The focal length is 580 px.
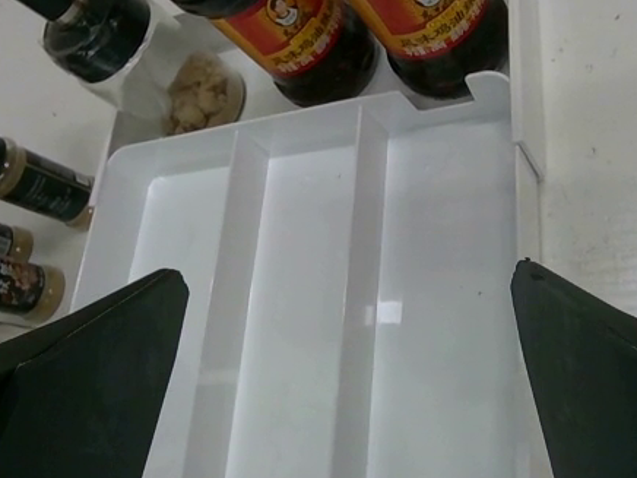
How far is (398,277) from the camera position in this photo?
0.930ft

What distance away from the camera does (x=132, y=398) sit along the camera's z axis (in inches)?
4.74

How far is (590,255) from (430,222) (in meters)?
0.077

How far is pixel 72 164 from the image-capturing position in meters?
0.471

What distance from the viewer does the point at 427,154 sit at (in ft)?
0.967

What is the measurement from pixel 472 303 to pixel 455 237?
3.3cm

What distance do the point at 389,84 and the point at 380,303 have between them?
0.414 ft

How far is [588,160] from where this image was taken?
9.96 inches

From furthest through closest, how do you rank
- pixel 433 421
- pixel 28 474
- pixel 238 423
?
1. pixel 238 423
2. pixel 433 421
3. pixel 28 474

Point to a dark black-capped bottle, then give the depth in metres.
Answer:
[94,22], 0.302 metres

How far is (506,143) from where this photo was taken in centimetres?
27.2

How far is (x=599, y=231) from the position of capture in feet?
0.793

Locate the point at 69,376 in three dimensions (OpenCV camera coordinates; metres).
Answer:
(-0.040, 0.022, 0.096)

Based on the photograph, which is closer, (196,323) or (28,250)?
(196,323)

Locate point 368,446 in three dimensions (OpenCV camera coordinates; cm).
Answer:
(2.3, 9.4, 26.6)

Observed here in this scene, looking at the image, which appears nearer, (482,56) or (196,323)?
(482,56)

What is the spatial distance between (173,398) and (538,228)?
0.724 feet

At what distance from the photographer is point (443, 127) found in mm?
293
